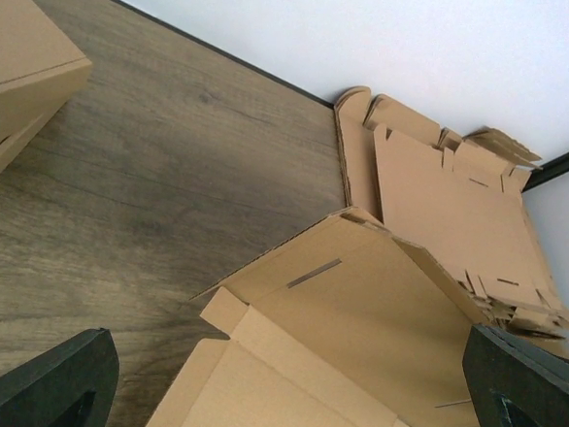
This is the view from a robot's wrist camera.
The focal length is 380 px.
1. Identify whichever of the point at 244,136 and the point at 273,327 lies farther from the camera.
point at 244,136
2. Identify whichever of the point at 296,228 and the point at 267,406 lies farther from the camera.
point at 296,228
3. Identify whichever of the point at 277,192 and the point at 374,141 lies farther from the camera.
point at 374,141
4. How far is the point at 359,117 from where the picture was taken? Answer in centimetres.
62.6
5. Give me the direct distance from the point at 277,192 to the point at 359,117. Answer in centimetres.
24.7
6. The point at 273,327 and the point at 267,406: distance? Answer in centimetres.
6.2
7. How distant is the point at 296,228 from the point at 244,136? Answer in centimetres.
13.3
